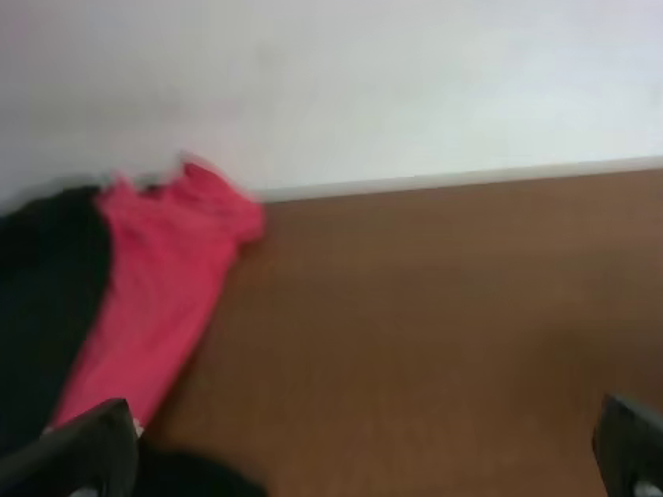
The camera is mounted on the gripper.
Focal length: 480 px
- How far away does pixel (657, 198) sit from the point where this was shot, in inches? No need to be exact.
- 22 inches
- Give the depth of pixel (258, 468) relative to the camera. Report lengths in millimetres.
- 342 millimetres
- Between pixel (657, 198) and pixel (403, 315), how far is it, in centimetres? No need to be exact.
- 37 centimetres
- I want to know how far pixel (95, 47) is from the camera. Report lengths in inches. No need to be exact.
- 20 inches
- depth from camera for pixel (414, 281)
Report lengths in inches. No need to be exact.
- 19 inches
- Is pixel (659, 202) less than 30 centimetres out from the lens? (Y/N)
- N
